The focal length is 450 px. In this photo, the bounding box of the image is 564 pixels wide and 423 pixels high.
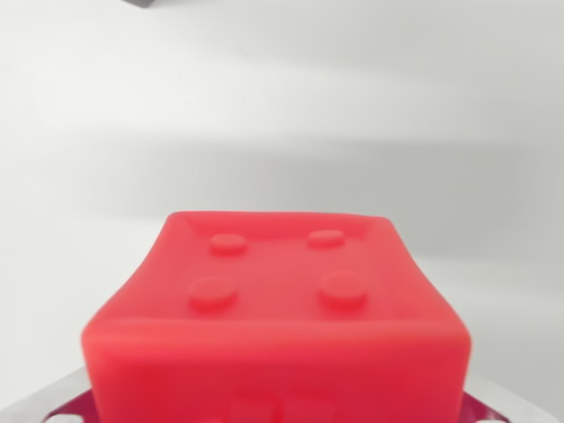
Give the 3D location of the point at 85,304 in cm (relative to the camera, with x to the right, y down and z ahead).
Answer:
(-10.5, 4.7, 23.1)

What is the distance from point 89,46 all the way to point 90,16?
1.2cm

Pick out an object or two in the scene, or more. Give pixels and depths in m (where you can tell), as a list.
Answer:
- pale desk [282, 132]: 0.205 m
- red cube [275, 308]

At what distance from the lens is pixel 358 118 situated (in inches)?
7.98

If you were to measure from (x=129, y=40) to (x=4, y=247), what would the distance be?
0.391 ft

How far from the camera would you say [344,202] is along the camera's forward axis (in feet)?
0.704

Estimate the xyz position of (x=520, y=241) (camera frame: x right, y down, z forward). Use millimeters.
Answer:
(113, 14, 221)

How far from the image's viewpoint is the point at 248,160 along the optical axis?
0.209 meters

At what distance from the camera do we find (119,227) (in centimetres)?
21.8

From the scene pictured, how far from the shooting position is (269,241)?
97mm

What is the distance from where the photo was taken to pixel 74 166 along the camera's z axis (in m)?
0.209

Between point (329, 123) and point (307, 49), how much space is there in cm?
3.3

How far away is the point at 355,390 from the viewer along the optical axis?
7.1cm

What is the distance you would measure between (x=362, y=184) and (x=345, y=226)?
0.368ft

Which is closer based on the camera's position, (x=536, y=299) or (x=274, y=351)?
(x=274, y=351)

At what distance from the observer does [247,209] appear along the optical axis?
0.215 m

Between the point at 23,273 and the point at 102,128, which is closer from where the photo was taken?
the point at 102,128

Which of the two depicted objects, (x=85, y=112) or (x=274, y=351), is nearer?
(x=274, y=351)
